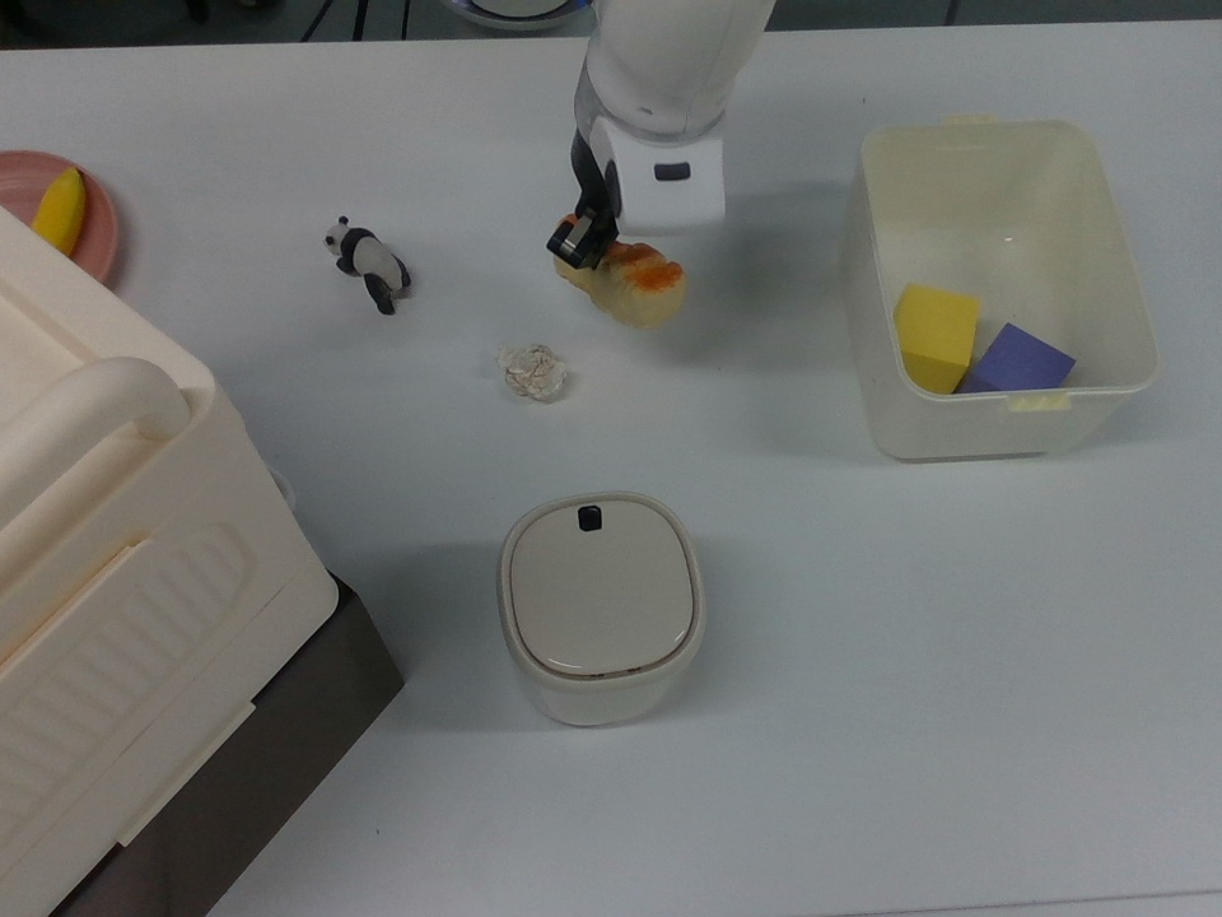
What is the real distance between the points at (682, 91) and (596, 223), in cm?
15.8
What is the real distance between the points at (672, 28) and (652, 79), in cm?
4.1
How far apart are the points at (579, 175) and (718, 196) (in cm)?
11.3
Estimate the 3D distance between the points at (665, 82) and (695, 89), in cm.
1.9
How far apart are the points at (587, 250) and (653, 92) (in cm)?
17.3
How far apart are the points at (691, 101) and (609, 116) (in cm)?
5.1
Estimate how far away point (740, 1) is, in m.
0.56
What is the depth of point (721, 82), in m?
0.62
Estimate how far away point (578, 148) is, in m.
0.72
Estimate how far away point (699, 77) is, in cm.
60.2
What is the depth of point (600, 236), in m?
0.81
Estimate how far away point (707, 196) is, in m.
0.67
